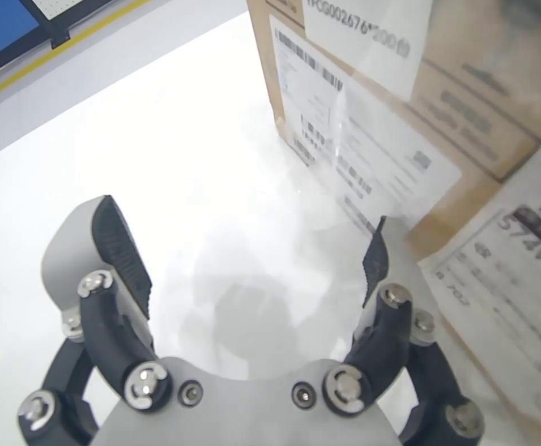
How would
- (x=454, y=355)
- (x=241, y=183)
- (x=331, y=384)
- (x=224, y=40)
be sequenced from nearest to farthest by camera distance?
(x=331, y=384) < (x=454, y=355) < (x=241, y=183) < (x=224, y=40)

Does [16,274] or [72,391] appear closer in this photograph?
[72,391]

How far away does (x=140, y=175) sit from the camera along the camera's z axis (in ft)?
0.704

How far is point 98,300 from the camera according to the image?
7.0 centimetres

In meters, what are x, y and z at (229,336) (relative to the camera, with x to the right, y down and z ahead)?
(-0.024, 0.068, 0.162)

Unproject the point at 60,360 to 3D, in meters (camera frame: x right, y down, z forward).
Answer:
(-0.057, 0.038, 0.069)

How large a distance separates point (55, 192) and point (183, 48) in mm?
191

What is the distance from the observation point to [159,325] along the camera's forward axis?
0.560 ft

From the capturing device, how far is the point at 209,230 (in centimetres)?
18.8

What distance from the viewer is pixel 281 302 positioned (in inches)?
6.49

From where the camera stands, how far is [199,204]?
0.197m

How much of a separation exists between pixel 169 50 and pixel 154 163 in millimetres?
1374

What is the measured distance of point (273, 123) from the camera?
21.1 centimetres

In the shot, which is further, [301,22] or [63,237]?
[301,22]

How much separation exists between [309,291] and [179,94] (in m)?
0.208

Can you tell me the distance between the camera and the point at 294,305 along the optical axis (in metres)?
0.163

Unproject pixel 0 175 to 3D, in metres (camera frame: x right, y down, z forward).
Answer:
(-0.278, -0.048, 0.242)

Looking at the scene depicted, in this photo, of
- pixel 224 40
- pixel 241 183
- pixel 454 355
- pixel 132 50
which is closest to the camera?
pixel 454 355

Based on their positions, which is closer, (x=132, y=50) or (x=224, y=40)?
(x=224, y=40)

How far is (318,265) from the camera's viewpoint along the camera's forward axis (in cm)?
16.9

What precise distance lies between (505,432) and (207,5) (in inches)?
72.26

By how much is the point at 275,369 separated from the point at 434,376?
97 millimetres

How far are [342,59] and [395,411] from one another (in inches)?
6.21
